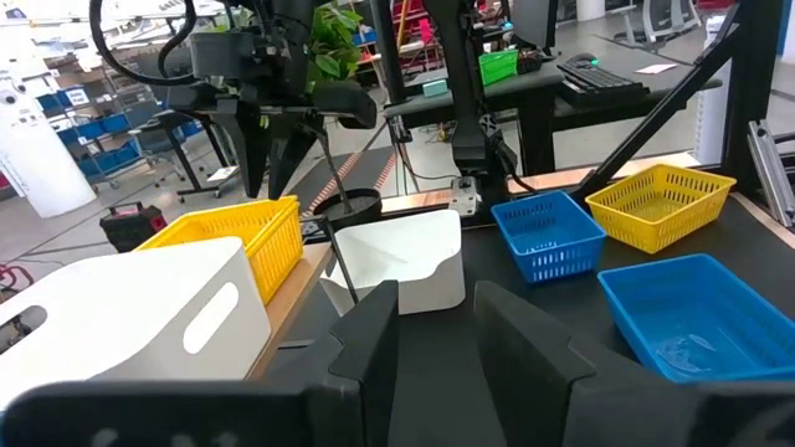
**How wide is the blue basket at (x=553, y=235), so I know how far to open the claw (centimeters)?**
around 13.0 cm

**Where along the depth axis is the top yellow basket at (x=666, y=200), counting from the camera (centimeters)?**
around 59.0 cm

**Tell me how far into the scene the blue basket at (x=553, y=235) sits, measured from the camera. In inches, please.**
around 23.7 in

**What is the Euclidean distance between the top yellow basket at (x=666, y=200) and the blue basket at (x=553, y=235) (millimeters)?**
around 173 mm

